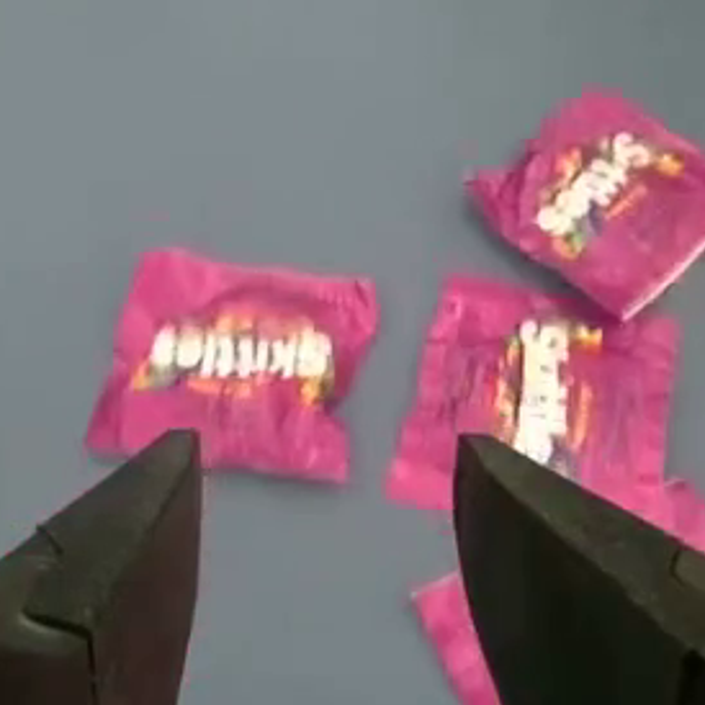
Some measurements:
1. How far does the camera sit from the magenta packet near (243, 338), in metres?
about 0.26 m
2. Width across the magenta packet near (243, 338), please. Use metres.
about 0.08 m
